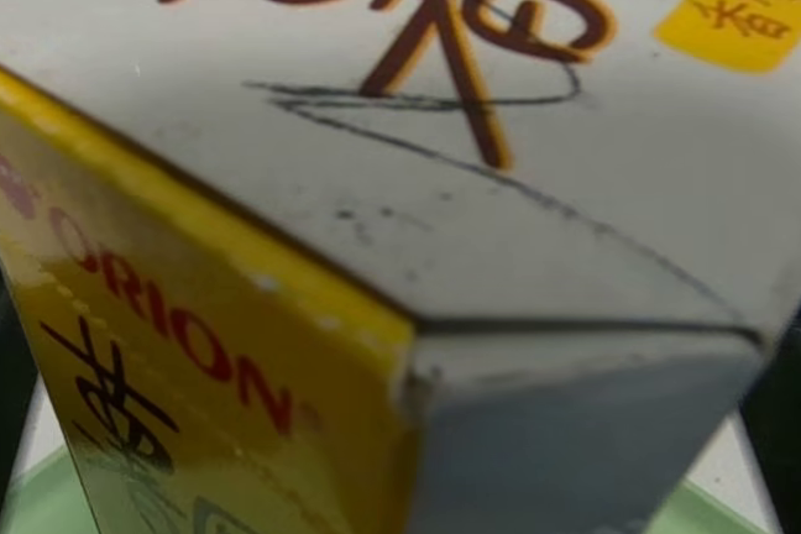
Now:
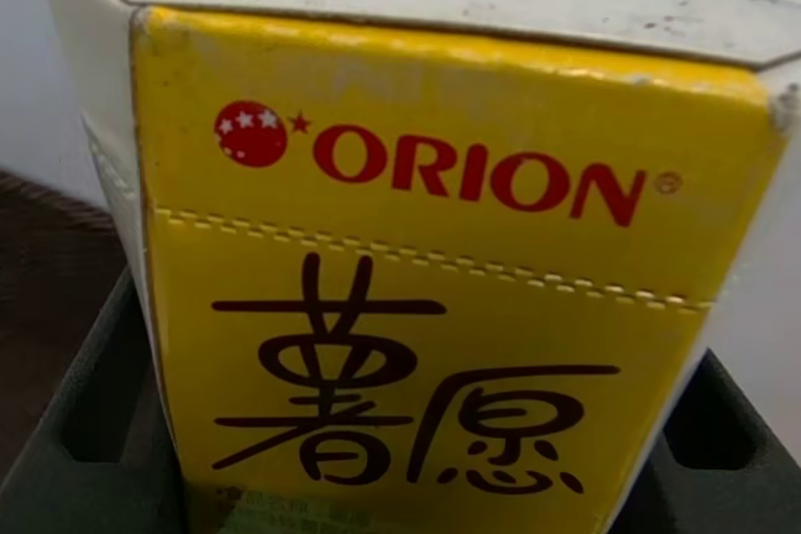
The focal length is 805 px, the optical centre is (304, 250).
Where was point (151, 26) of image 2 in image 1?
moved
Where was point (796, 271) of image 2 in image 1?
out of view
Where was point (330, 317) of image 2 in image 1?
on the gripper
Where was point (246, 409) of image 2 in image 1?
on the gripper
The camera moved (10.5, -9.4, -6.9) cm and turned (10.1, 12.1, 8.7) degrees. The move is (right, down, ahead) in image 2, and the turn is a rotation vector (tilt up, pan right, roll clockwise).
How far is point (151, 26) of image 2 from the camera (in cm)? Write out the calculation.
Match in image 1: it moved, so can't triangulate
Depth by eye ≈ 5.3 cm
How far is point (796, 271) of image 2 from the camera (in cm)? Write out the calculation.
Match in image 1: out of view, so can't triangulate
Depth by eye ≈ 34.7 cm
